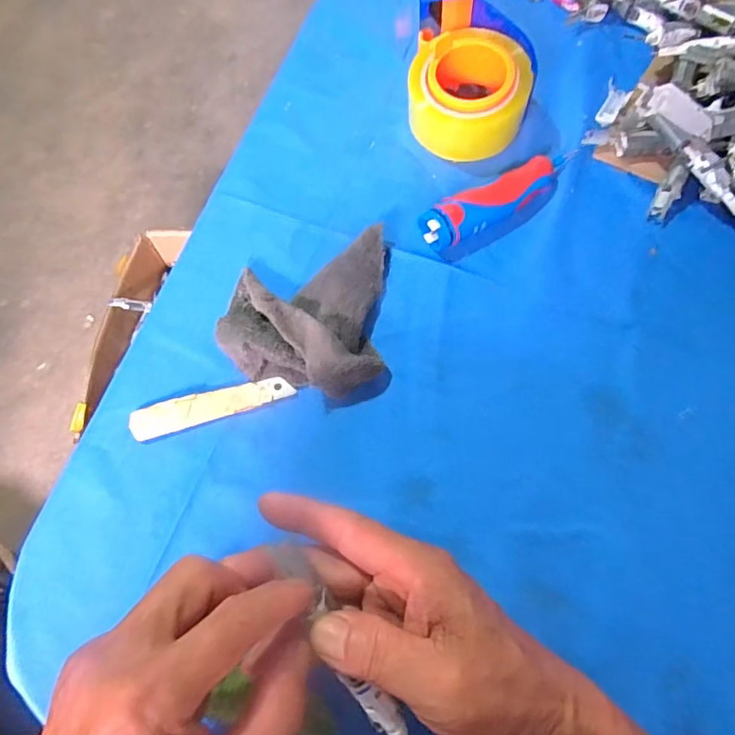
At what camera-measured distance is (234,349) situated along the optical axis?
0.375 m

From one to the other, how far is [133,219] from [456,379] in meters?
1.005

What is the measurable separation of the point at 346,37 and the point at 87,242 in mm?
900

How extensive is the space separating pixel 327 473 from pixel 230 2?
175.7 centimetres

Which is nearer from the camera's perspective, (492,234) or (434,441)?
(434,441)

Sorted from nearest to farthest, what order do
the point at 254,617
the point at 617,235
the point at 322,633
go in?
1. the point at 254,617
2. the point at 322,633
3. the point at 617,235

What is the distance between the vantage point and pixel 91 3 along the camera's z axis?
1.621 meters

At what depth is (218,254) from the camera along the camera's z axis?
0.434 metres

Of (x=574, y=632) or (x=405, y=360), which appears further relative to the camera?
(x=405, y=360)

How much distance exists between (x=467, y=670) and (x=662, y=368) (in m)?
0.271

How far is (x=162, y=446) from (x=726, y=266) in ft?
1.471

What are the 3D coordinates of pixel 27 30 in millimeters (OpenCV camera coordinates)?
(-998, -989, 1537)

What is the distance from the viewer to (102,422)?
37.3 centimetres

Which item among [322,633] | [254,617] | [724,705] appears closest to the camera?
[254,617]

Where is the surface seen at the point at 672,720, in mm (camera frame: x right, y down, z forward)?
(171, 198, 295)

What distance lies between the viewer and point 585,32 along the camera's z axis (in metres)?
0.533

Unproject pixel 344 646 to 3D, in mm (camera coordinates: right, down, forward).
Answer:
(-10, 125, 234)

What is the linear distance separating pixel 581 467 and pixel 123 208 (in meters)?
1.168

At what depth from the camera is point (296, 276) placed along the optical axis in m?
0.426

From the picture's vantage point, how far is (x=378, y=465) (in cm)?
35.1

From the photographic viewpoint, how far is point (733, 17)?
1.514 ft

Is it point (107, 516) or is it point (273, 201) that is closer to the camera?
point (107, 516)

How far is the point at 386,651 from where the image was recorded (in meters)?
0.228
